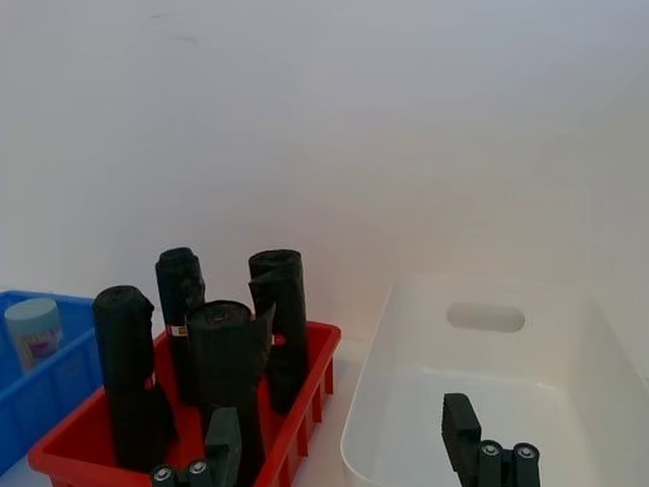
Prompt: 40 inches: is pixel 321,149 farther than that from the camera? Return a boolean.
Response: False

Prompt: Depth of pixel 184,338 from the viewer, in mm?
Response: 468 millimeters.

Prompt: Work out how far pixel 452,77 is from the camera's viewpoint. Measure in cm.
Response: 49 centimeters.

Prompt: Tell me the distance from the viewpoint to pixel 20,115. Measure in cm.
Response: 65 centimeters.

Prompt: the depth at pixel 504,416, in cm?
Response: 47 centimeters.

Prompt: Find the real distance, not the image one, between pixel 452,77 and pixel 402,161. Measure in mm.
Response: 95 millimeters.

